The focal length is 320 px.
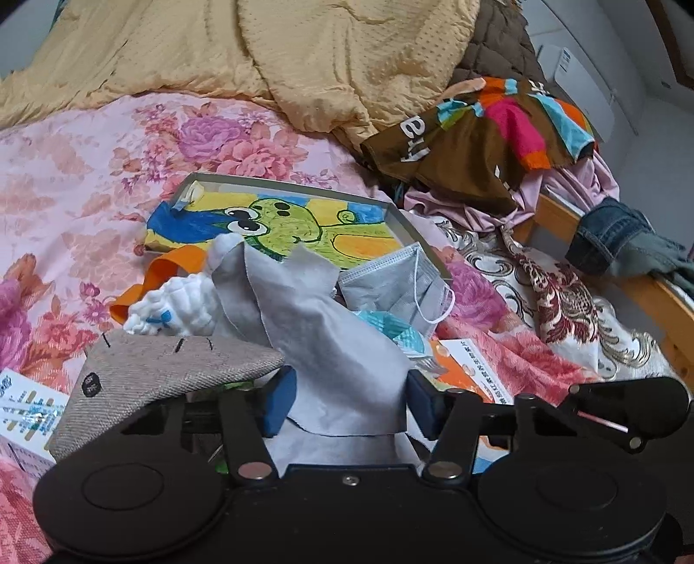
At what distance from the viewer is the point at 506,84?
58.1cm

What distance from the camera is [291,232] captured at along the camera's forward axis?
442 millimetres

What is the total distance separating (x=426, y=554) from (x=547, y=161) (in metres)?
0.652

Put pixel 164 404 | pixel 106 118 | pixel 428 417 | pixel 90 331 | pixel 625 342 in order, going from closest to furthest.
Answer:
pixel 164 404 → pixel 428 417 → pixel 90 331 → pixel 625 342 → pixel 106 118

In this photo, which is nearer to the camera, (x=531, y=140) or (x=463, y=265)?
(x=463, y=265)

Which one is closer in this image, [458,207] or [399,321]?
[399,321]

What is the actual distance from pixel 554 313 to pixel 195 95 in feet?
2.407

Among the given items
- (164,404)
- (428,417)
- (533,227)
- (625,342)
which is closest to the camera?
(164,404)

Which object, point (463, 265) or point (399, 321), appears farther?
point (463, 265)

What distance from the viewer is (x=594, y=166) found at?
22.73 inches

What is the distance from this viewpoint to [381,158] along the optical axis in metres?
0.601

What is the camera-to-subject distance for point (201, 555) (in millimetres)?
35

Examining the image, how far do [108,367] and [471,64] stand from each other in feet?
2.912

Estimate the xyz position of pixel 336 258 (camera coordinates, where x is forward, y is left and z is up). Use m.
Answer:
(0.419, 0.019, 0.053)

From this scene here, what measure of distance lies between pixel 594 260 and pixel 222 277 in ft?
1.579

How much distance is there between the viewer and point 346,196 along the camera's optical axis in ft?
1.793

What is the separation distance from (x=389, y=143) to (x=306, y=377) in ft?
1.851

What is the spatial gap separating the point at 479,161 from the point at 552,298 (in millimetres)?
285

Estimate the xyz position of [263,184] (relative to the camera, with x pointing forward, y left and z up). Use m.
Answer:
(0.497, 0.144, 0.190)

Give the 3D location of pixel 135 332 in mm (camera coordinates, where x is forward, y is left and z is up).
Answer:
(174, 138, -21)

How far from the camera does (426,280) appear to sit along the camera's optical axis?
29.3cm

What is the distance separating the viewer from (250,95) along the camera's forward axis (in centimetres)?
56.1

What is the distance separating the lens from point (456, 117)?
0.587 metres
